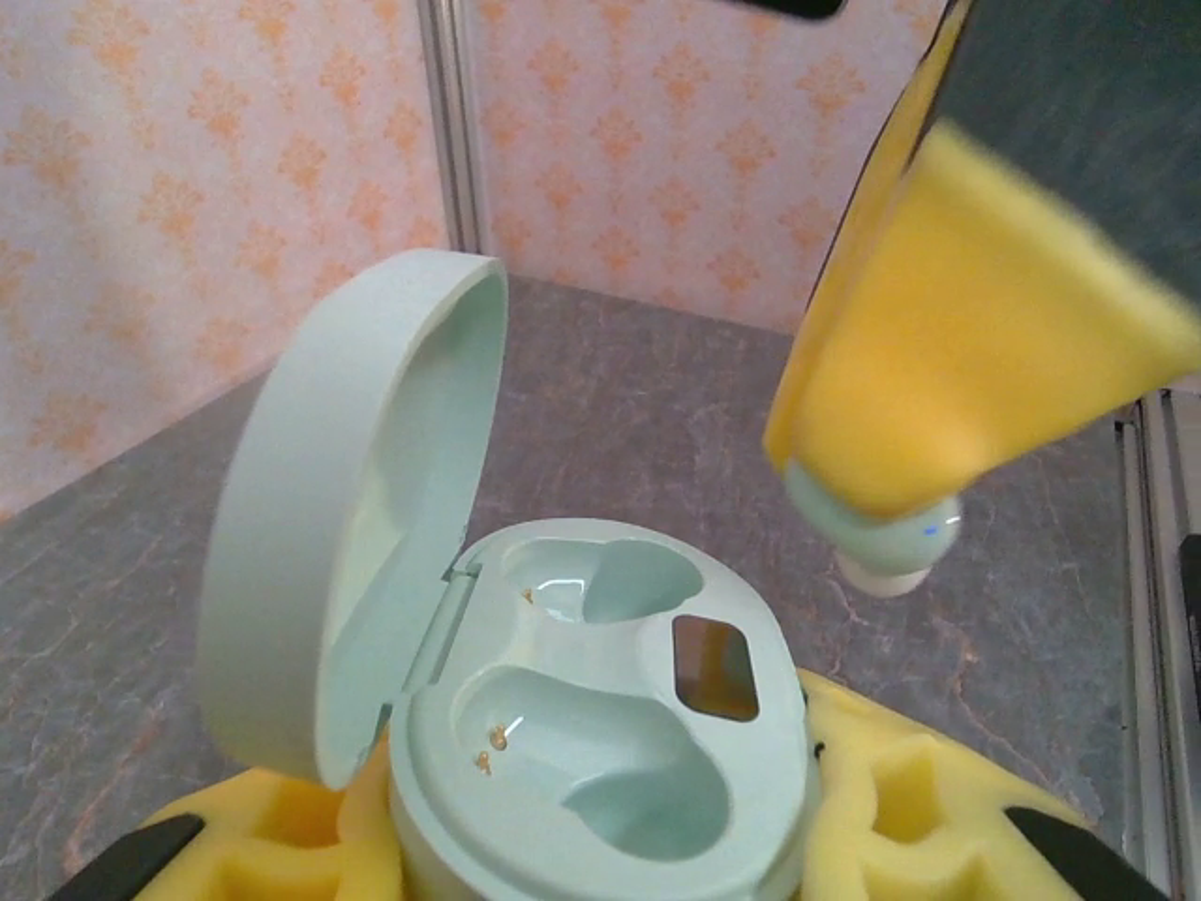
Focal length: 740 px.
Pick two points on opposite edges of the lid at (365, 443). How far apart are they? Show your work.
Actual size: about 5.2 cm
Edges: (263, 767), (427, 249)
Apparent size = sqrt((427 - 263)^2 + (767 - 249)^2) = 543 px
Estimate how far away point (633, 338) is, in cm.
73.3
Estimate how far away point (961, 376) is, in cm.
7.5
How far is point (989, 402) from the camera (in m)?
0.074
